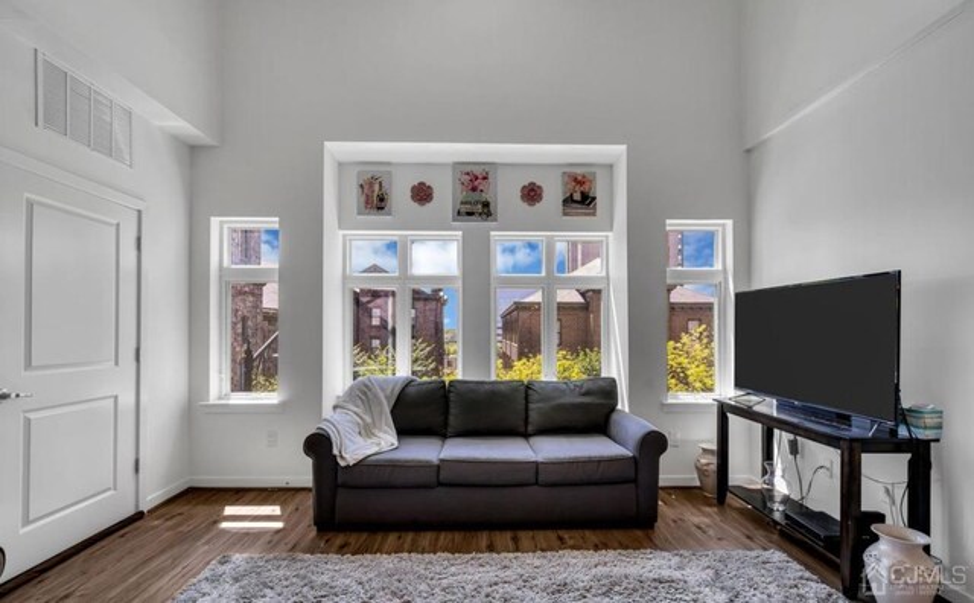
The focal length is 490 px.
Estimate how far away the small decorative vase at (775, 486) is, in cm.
343.6
